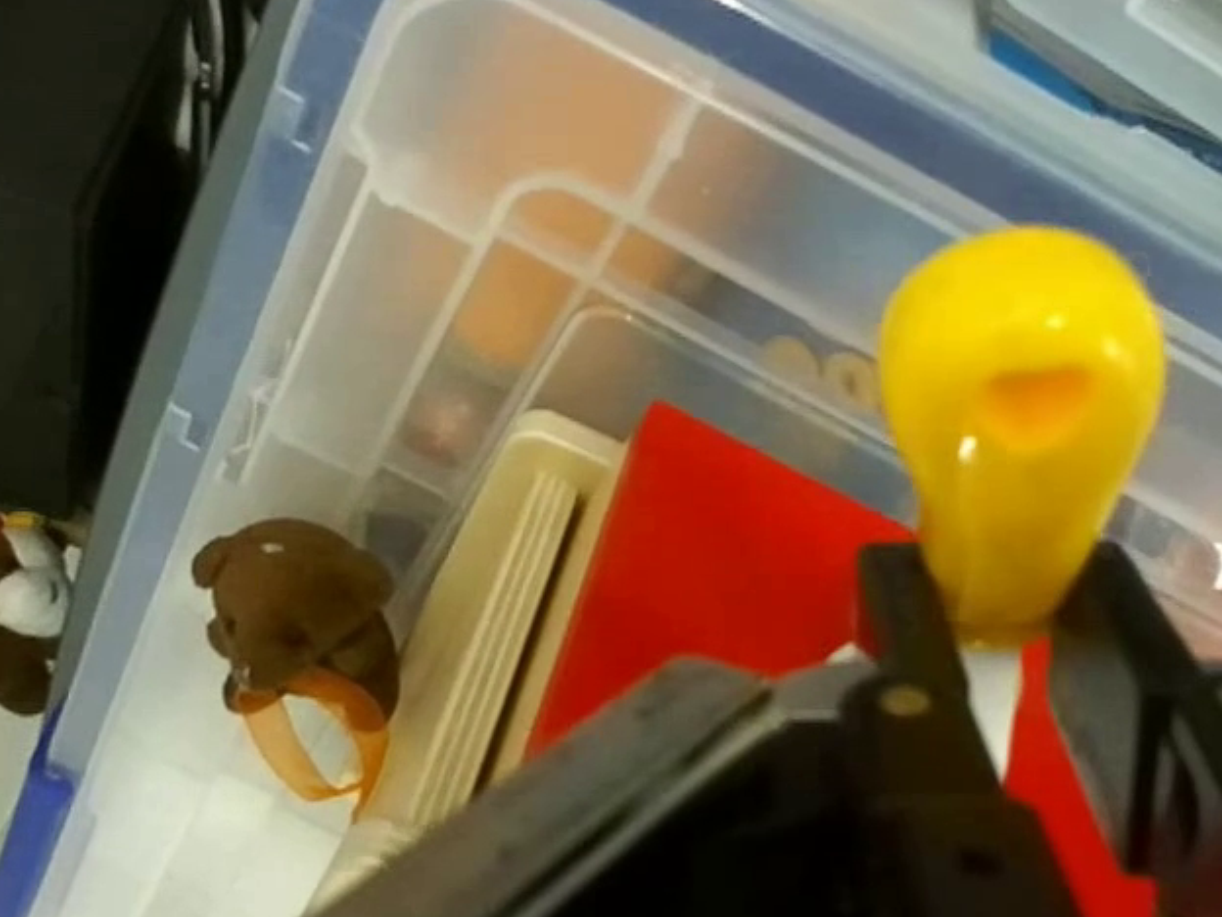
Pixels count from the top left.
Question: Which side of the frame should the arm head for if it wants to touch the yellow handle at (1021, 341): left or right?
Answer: Right.

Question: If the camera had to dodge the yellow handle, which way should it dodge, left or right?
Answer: Left.

